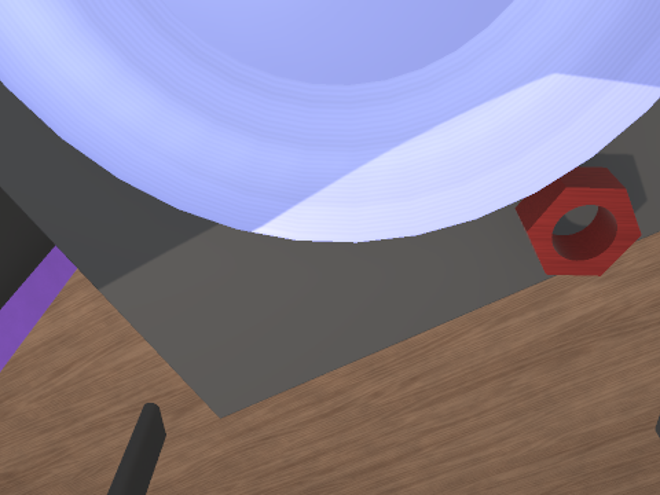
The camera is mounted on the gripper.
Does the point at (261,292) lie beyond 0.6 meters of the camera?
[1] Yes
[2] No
2
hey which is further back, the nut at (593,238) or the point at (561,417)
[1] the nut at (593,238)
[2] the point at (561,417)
2
